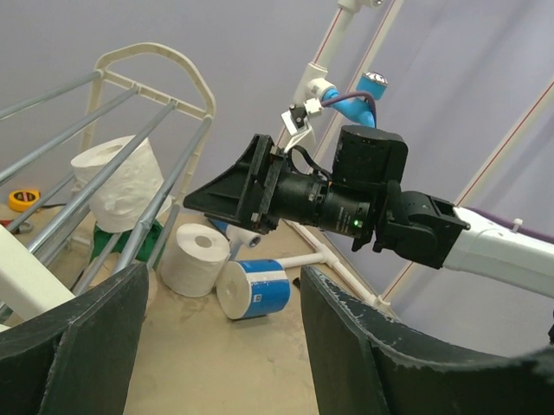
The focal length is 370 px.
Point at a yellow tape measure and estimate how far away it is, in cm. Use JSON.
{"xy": [19, 196], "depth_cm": 75.4}
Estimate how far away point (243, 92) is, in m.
0.85
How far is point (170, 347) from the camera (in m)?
0.63
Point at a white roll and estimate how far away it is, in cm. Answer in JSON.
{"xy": [197, 252], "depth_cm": 69.9}
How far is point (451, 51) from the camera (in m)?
0.92
